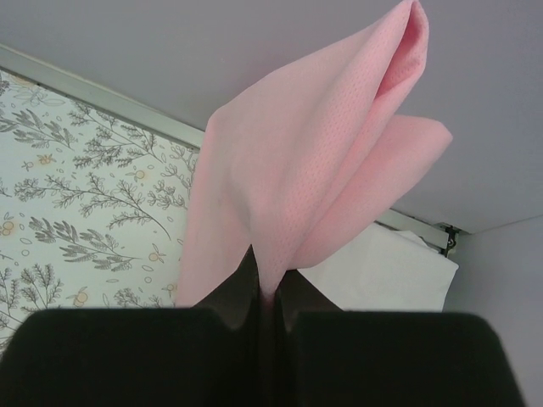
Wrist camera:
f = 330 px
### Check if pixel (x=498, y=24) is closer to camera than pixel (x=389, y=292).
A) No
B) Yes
B) Yes

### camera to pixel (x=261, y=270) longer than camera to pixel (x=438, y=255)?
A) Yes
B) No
B) No

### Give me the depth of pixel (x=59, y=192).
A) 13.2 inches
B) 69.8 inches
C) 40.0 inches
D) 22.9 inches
A) 13.2 inches

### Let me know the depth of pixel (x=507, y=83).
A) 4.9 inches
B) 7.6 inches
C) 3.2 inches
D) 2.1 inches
B) 7.6 inches

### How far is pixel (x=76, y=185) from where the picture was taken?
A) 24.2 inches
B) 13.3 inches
B) 13.3 inches

